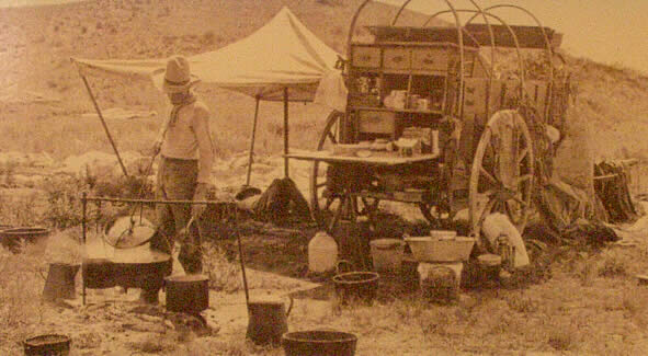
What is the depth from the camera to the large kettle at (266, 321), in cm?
550.8
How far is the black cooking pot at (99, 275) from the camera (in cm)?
603.5
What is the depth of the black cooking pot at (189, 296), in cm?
591.0
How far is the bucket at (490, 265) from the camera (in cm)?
762.9
